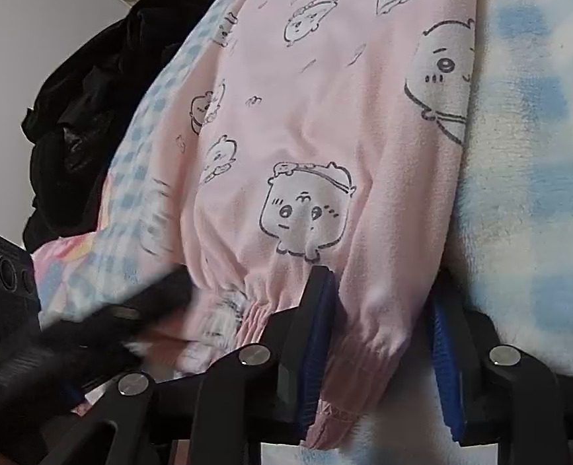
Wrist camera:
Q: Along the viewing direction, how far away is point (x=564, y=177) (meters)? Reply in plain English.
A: The estimated depth of point (x=564, y=177) from the camera is 0.075 meters.
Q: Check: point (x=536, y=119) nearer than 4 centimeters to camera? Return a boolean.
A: False
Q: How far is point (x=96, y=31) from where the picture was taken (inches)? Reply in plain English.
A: Point (x=96, y=31) has a depth from the camera of 87.4 inches.
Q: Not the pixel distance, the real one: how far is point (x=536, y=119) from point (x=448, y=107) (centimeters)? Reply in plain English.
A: The straight-line distance between point (x=536, y=119) and point (x=448, y=107) is 2.8 centimeters.
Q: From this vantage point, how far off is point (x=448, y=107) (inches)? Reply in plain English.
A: The distance from the camera to point (x=448, y=107) is 4.2 inches.
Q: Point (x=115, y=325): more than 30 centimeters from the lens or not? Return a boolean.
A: False
